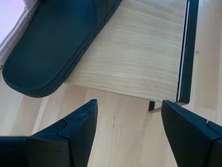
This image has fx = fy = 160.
What vertical jog, in the gripper frame, puts the fingertips in line with the wide strap at (107, 4) in cm? Up: 7.8 centimetres
how far left or right do the fingers have to go to be in line with the wide strap at (107, 4)
(in cm) Left: 2.2 centimetres
